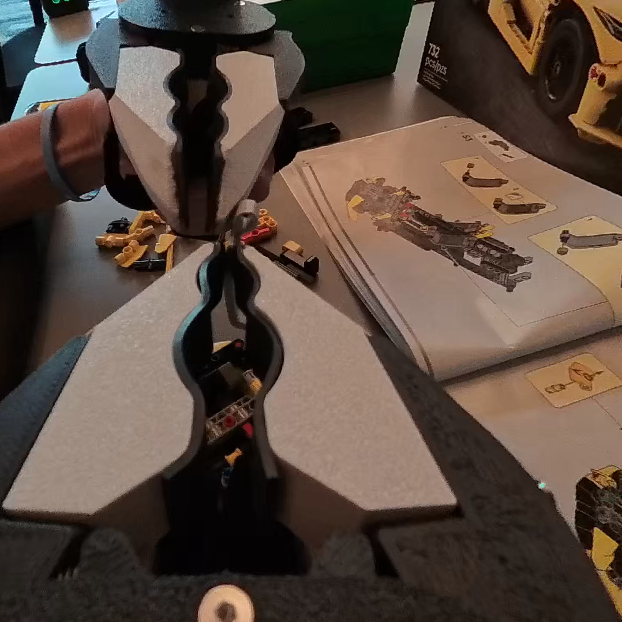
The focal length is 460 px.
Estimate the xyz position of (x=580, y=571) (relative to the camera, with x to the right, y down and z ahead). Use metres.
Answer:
(0.032, 0.032, 0.065)

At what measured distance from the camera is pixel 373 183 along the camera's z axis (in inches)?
16.25

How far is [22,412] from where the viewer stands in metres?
0.072

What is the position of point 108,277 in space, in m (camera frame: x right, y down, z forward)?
(-0.158, -0.026, 0.335)

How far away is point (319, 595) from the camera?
2.10 inches

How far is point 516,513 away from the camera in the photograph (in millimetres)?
70

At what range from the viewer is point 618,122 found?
14.34 inches

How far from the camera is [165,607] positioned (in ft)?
0.161

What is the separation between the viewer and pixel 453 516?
69 millimetres

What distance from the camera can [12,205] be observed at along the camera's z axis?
0.313 meters

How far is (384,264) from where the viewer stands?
34.1cm
